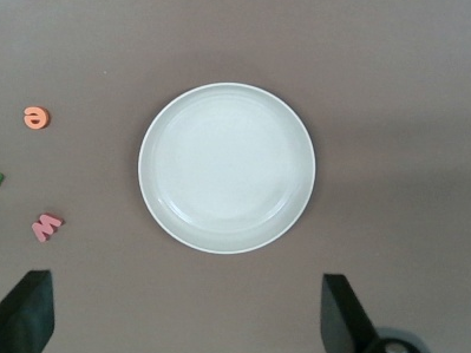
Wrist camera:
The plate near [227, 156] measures 19.8 cm across.
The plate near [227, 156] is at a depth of 52.8 cm.
